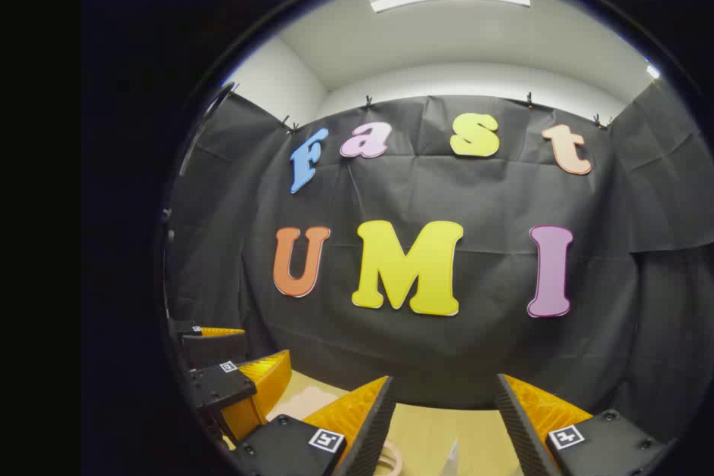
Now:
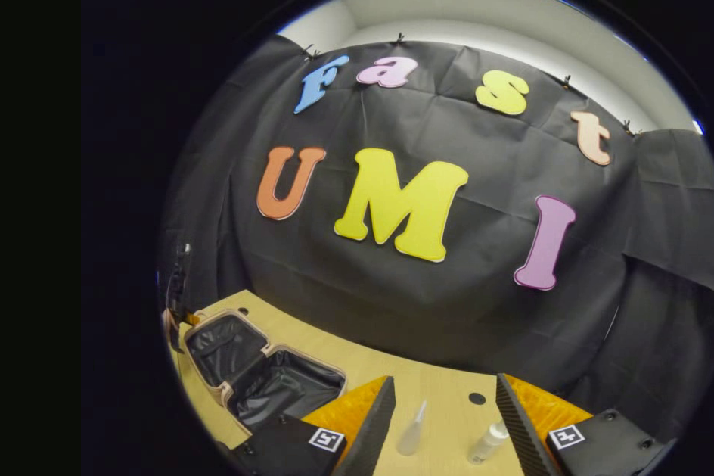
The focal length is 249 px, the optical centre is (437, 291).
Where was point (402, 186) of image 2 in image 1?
[405, 252]
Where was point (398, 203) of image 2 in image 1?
[405, 268]
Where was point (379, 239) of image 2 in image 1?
[395, 304]
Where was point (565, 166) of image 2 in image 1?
[550, 190]
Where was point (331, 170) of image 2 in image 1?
[338, 247]
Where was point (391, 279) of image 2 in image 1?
[414, 338]
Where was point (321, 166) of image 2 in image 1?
[328, 243]
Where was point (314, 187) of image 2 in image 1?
[325, 264]
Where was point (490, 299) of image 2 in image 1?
[510, 337]
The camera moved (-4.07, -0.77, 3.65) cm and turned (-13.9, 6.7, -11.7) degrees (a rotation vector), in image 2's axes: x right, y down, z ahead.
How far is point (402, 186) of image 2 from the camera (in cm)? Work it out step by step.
In image 1: (405, 252)
Lens distortion: too large to triangulate
Depth: about 72.0 cm
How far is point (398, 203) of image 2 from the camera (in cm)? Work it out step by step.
In image 1: (405, 268)
Lens distortion: too large to triangulate
Depth: about 72.7 cm
